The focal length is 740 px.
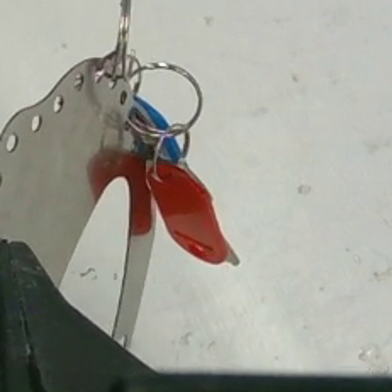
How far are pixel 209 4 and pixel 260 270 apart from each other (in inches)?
7.58

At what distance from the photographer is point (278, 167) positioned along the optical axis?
1.496 feet

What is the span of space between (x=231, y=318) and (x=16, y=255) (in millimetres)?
296

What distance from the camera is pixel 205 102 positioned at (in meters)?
0.479

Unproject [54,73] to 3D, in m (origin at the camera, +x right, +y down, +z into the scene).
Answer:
(-0.095, -0.083, 0.494)

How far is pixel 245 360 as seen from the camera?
0.405 m

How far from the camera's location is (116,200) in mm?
448

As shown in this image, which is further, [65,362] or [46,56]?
[46,56]

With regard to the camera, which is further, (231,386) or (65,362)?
(65,362)

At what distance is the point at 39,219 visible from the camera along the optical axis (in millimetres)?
162

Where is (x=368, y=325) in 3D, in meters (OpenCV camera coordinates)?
(0.083, 0.065, 0.413)

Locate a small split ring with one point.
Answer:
(168, 85)

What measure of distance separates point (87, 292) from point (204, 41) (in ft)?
0.613

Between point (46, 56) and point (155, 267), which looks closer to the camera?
point (155, 267)

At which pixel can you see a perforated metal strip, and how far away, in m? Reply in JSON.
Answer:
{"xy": [51, 156], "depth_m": 0.164}

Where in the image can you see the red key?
(175,205)

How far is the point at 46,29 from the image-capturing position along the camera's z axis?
512mm

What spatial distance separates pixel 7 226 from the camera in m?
0.152

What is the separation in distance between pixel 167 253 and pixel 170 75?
0.408ft

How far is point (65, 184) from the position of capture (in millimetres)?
169
